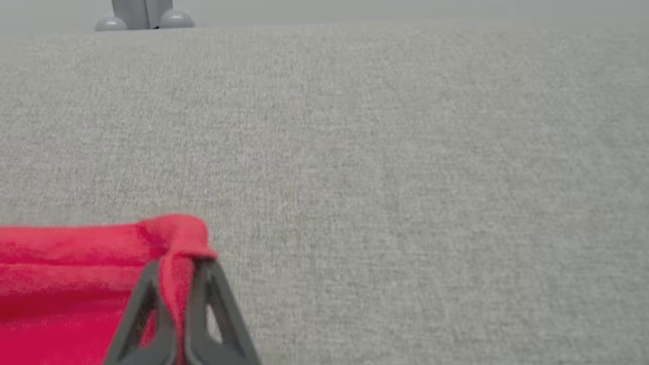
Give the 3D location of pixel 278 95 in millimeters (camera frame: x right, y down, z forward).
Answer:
(-22, -41, 263)

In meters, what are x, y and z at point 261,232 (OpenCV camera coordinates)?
(-0.021, 0.017, 0.190)

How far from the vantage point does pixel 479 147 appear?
0.791 feet

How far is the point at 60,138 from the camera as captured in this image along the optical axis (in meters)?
0.22

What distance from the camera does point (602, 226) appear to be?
21.4 centimetres

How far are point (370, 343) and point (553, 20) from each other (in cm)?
26.8

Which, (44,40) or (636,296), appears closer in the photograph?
(636,296)

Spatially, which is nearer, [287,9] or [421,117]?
[421,117]

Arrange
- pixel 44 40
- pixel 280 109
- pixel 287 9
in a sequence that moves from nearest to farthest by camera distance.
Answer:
pixel 280 109
pixel 44 40
pixel 287 9

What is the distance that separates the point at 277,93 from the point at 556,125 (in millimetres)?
116

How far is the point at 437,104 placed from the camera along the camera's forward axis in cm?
26.6

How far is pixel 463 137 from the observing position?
246 mm

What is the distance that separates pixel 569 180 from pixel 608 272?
45 mm

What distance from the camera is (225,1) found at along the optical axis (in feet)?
1.99

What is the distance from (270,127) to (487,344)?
120mm

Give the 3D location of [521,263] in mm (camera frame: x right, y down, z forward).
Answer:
(60, 26, 195)

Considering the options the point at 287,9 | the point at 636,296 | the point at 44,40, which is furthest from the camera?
the point at 287,9

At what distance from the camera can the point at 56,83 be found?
0.858ft

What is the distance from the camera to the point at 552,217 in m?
0.21

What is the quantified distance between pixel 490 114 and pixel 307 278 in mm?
126

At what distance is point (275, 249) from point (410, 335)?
4.9 centimetres

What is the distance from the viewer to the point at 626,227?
215 millimetres
